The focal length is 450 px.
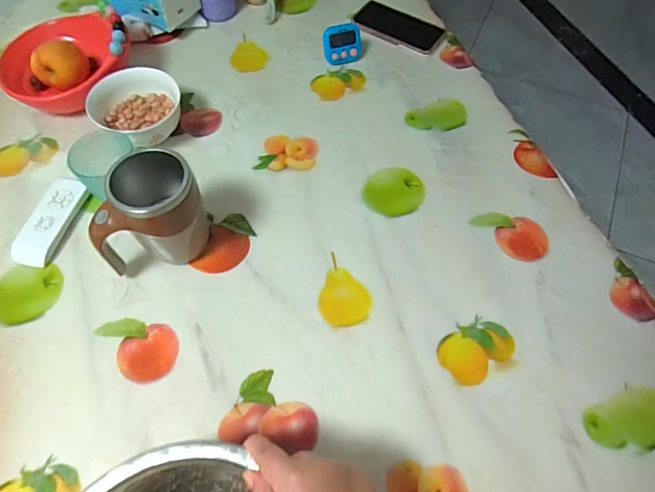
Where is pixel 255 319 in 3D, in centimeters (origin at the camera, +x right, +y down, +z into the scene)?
(-8.8, 9.0, 55.1)

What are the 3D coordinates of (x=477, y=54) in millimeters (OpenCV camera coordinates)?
(687, -880, 2061)

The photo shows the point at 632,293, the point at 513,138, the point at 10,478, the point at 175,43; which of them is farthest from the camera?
the point at 175,43

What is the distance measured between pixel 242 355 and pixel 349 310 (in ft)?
0.456

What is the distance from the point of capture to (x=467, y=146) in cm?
68.8

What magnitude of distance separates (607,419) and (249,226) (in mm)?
487

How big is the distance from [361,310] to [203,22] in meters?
0.633

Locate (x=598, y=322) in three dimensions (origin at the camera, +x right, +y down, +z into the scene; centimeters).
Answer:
(33.2, 9.3, 55.0)

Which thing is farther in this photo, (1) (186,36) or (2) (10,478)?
(1) (186,36)

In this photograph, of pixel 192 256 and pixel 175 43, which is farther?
pixel 175 43

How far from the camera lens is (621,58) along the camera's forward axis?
219.1cm

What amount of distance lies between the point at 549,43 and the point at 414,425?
1.987 meters

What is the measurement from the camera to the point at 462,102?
0.724 m

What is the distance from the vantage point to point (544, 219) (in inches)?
24.51

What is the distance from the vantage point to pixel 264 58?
0.785 meters

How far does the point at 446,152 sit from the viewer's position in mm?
685

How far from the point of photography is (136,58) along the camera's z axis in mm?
806

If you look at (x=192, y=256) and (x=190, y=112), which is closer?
(x=192, y=256)

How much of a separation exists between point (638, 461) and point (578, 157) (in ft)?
5.031

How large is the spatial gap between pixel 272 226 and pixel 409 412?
29.6 centimetres

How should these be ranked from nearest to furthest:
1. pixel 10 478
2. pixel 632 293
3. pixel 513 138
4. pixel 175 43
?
pixel 10 478 < pixel 632 293 < pixel 513 138 < pixel 175 43

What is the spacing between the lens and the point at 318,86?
75.5 centimetres

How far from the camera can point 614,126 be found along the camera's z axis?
1.734 metres
